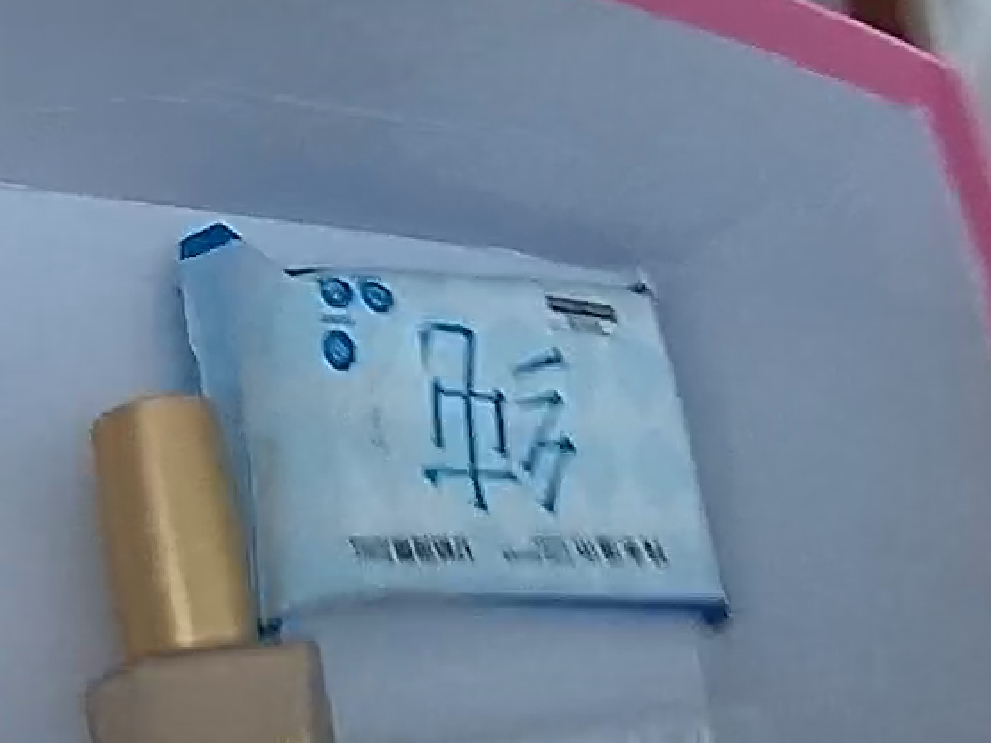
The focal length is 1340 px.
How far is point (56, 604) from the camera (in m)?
0.241
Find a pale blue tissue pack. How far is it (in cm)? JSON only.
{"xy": [457, 437], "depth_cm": 26.8}
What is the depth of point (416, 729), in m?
0.266
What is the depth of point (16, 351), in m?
0.251
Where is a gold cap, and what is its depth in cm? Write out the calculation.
Pixel: (171, 542)
Opposite edges: (144, 396), (189, 650)
Apparent size = √((189 - 144)² + (650 - 396)²) = 258 px
Physical size ≈ 4.6 cm
Distance from the camera = focal length × physical size / apparent size = 1340 × 4.6 / 258 = 23.9 cm
